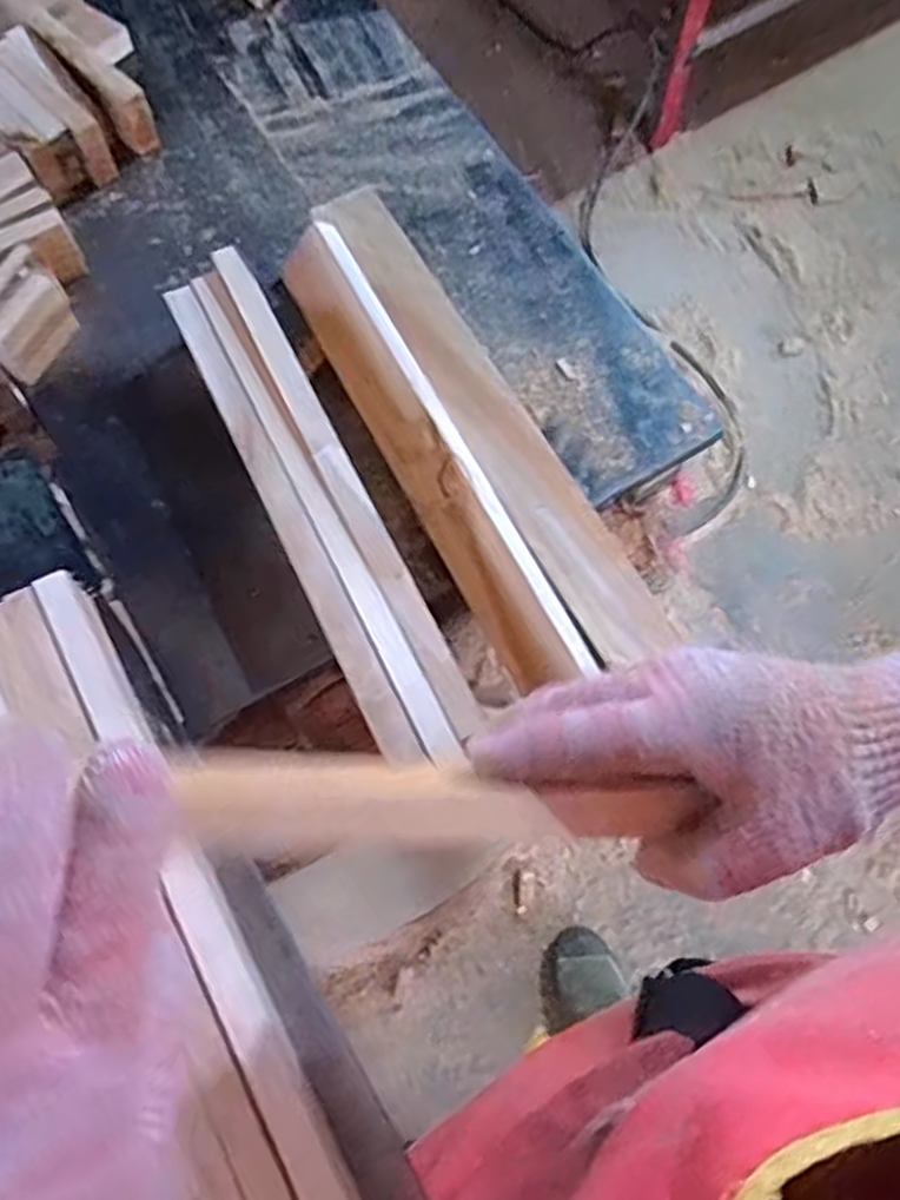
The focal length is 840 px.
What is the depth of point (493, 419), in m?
0.542
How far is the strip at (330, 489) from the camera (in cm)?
52.1
